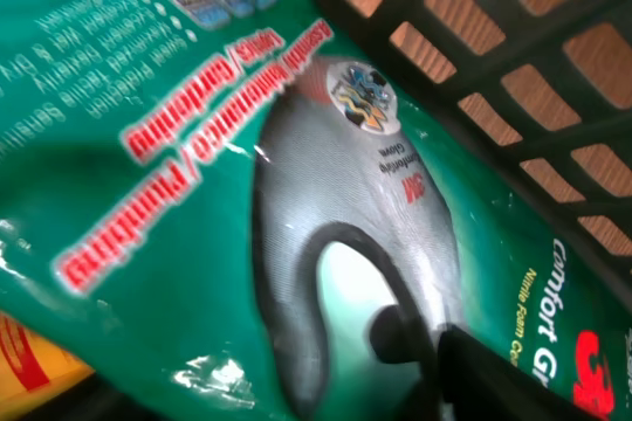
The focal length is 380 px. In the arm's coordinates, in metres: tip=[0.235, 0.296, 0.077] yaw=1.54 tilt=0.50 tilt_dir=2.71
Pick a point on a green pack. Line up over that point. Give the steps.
Green pack: pixel (211, 197)
Spot straight below the gripper: (308, 345)
Gap right in the picture ~ -0.023 m
Gap up in the picture ~ 0.036 m
Picture right, in the arm's axes = (cos(yaw), sin(yaw)) = (cos(1.54), sin(1.54)) = (0.031, 1.000)
Picture up, in the arm's axes = (-sin(yaw), cos(yaw)) = (-1.000, 0.031)
Move = gap right * picture right + gap up * picture up = -0.023 * (0.031, 1.000) + 0.036 * (-1.000, 0.031) = (-0.037, -0.022) m
Goal = tip + move = (0.235, 0.296) + (-0.037, -0.022) = (0.198, 0.274) m
Distance to move = sqrt((-0.037)**2 + (-0.022)**2) = 0.043 m
Already lined up (within 0.02 m)? 0.043 >= 0.02, so no
